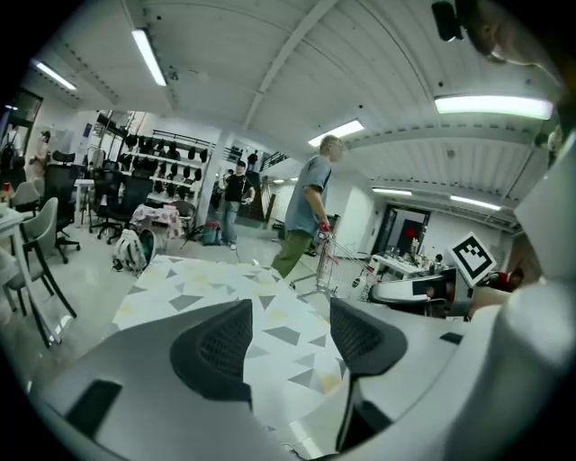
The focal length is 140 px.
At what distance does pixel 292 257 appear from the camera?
122.0 centimetres

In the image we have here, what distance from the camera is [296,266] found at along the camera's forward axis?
9.223 ft

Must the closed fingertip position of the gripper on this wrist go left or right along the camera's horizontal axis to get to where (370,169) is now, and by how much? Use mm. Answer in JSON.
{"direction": "right", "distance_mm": 2255}

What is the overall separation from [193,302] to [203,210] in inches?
128.49

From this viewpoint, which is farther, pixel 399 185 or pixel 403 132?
pixel 399 185

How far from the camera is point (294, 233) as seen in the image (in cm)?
118.3

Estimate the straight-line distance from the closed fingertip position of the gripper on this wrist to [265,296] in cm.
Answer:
53.0

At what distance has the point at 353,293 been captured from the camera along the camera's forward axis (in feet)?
6.341

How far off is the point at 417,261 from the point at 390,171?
7.830 ft

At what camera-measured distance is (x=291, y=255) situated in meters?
1.214

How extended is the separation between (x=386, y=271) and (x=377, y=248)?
3.071 meters

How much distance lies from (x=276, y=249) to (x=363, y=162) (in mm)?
3294

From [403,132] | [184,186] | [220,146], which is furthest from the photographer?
[220,146]

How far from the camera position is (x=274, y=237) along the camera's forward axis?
4303 millimetres

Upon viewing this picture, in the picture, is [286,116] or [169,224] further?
[286,116]

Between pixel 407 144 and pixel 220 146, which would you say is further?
pixel 220 146

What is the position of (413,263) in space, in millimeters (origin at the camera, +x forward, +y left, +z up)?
(2423, -2745, -741)

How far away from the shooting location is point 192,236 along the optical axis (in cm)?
237.0

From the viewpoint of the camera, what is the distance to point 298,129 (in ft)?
8.780

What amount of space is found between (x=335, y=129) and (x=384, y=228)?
187.25 inches

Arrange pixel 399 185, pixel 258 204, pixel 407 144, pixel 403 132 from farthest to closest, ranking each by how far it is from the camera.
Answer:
pixel 258 204, pixel 399 185, pixel 407 144, pixel 403 132

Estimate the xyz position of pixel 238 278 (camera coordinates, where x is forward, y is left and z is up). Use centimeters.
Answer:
(63.1, 26.1, -23.9)

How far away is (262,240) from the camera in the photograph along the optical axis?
3822 millimetres

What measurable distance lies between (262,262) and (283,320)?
211.3cm

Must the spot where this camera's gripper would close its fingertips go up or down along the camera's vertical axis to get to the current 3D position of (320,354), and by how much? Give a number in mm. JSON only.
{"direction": "down", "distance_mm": 336}

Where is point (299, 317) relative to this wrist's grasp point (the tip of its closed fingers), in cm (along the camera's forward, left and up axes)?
(38.2, -2.2, -29.6)

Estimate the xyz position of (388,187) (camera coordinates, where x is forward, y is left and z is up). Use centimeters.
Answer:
(336.3, -279.0, 124.0)
